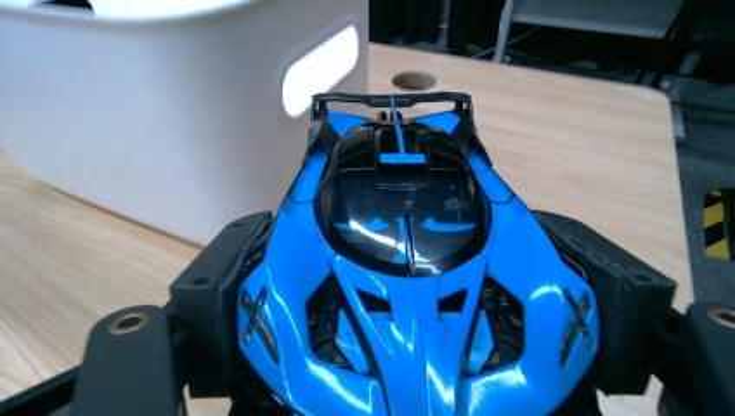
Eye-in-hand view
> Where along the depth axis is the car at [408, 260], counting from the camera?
7.1 cm.
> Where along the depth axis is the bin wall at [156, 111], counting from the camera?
16.5 cm.
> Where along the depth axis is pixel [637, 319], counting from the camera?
6.5 cm.
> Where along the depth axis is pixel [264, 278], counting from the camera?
7.0 cm.
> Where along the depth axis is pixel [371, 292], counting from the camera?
6.8 cm.
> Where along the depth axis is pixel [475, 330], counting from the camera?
6.4 cm.
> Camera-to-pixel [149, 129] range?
17.6 cm.
